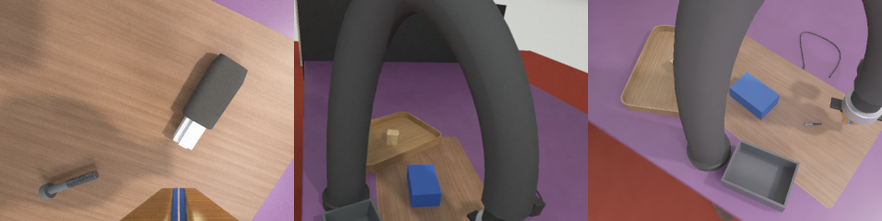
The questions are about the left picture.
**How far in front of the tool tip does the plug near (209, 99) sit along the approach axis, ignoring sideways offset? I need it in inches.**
0.6

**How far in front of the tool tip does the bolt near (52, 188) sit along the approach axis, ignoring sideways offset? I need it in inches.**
0.8

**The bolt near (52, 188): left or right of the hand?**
left

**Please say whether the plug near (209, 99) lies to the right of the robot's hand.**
Yep.

